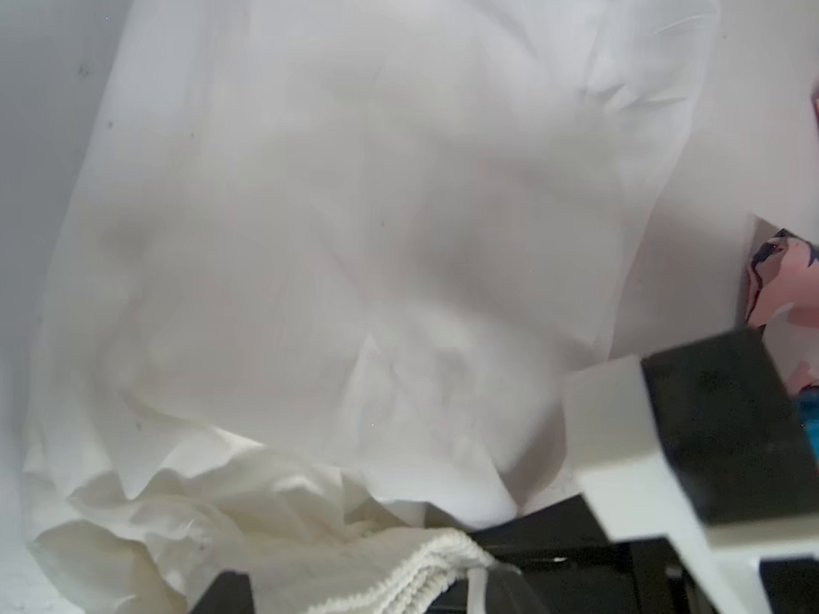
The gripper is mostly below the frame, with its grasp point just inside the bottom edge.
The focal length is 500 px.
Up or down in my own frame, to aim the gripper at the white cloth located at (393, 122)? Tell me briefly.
You'd move up.
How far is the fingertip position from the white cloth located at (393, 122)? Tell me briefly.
About 18 centimeters straight-line.
